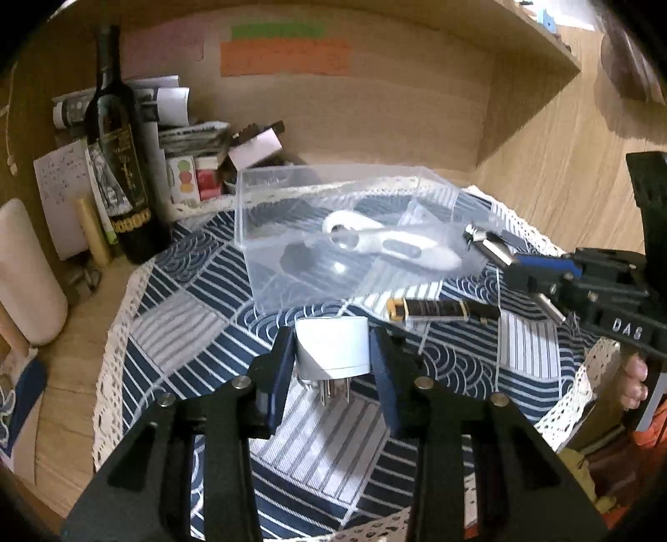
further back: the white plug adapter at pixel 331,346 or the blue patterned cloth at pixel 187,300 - the blue patterned cloth
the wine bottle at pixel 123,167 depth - 18 centimeters
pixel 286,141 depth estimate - 38 centimeters
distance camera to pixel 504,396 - 6 centimeters
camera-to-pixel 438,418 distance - 6 centimeters
